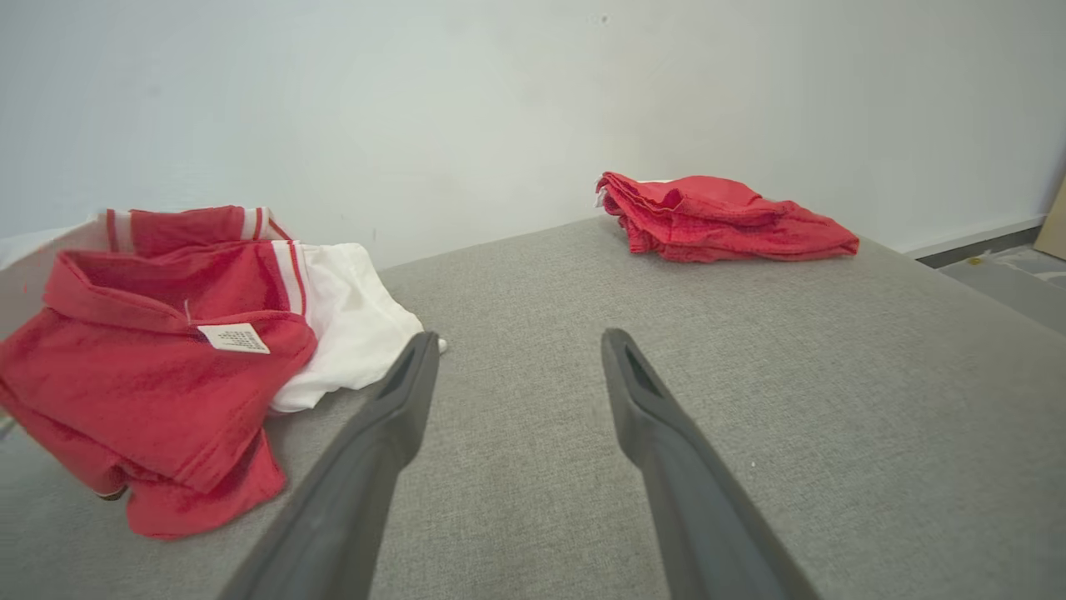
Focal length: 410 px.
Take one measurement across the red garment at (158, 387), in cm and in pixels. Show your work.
Physical size ≈ 15.5 cm
Edges: (151, 257), (166, 537)
Apparent size = √((166 - 151)² + (537 - 257)²) = 280 px
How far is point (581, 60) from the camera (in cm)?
52.2
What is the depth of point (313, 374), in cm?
24.6
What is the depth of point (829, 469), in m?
0.176
